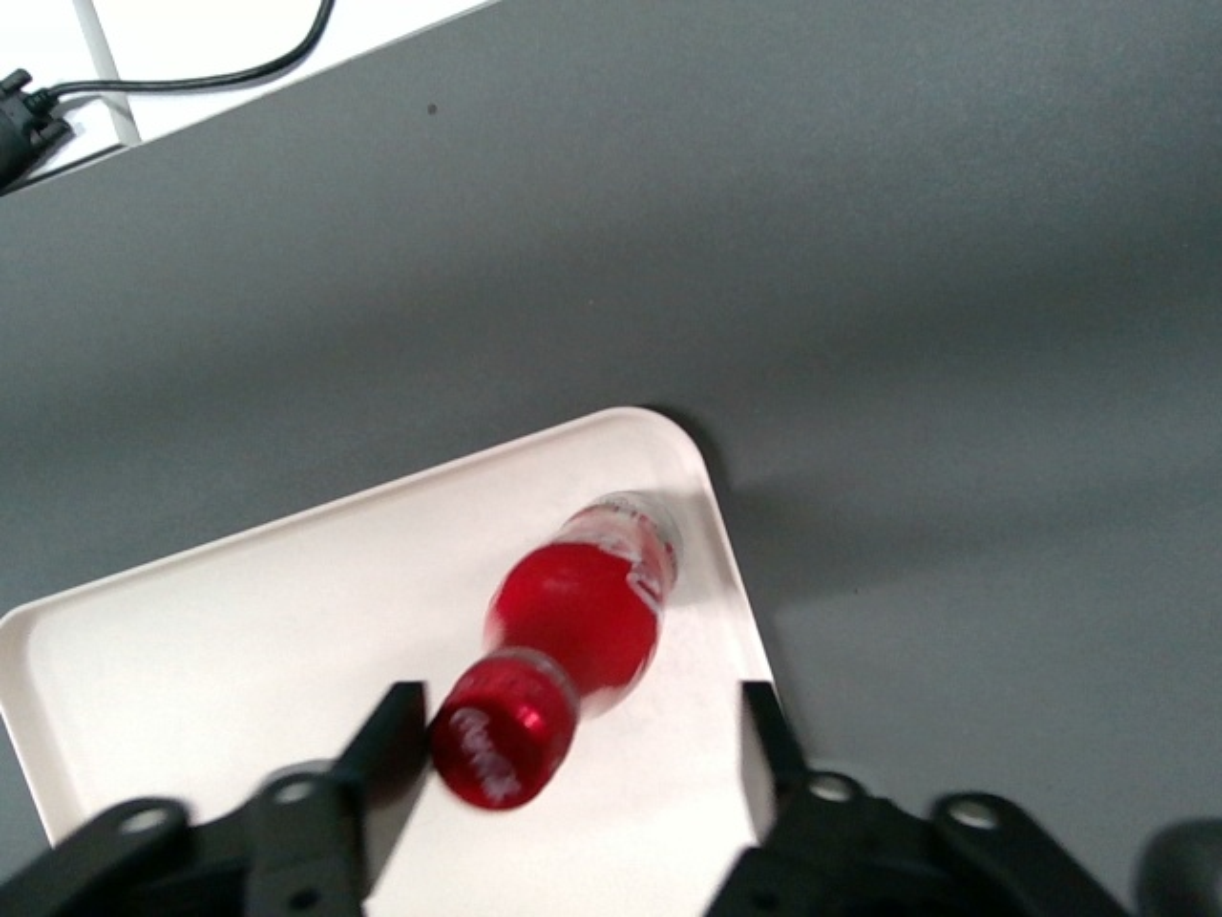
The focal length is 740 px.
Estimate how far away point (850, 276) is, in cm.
29.5
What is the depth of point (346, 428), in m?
0.33
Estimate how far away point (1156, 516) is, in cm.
29.0
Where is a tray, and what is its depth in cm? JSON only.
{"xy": [201, 669], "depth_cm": 35.2}
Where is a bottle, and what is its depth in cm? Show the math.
Location: (575, 612)
Edge pixels: (495, 593), (615, 700)
Span in pixels = sqrt((615 - 495)**2 + (700 - 593)**2) = 161 px
Real span ~ 4.3 cm
Depth = focal length * real span / span in pixels = 740 * 4.3 / 161 = 19.8 cm
